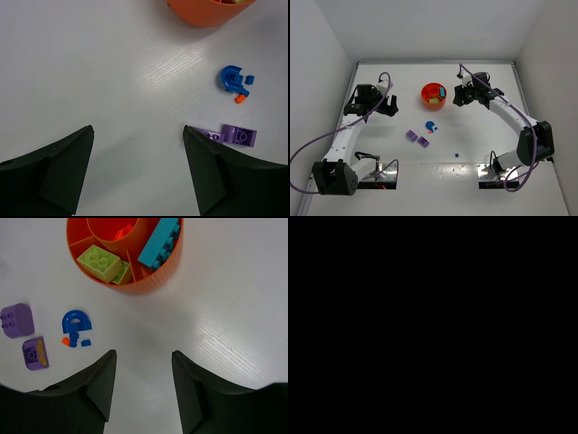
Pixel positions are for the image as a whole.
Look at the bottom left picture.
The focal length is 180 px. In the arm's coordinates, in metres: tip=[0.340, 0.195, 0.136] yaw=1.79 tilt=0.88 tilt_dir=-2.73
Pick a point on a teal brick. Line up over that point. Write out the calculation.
Teal brick: pixel (159, 243)
Where the gripper would land: (165, 341)
Offset right in the image ≈ 0.005 m (as if seen from straight overhead; perspective puts the point's pixel left of the landing spot)
Offset up in the image ≈ 0.121 m
Image right, in the arm's axes = (cos(yaw), sin(yaw)) = (cos(1.79), sin(1.79)) = (-0.217, 0.976)
Image up, in the arm's axes = (-sin(yaw), cos(yaw)) = (-0.976, -0.217)
Move = offset right * image right + offset up * image up = 0.005 * (-0.217, 0.976) + 0.121 * (-0.976, -0.217) = (-0.119, -0.021) m
Target = tip + move = (0.340, 0.195) + (-0.119, -0.021) = (0.221, 0.174) m
Length of the move = sqrt((-0.119)^2 + (-0.021)^2) = 0.121 m
Already lined up (within 0.02 m)? 0.121 >= 0.02, so no
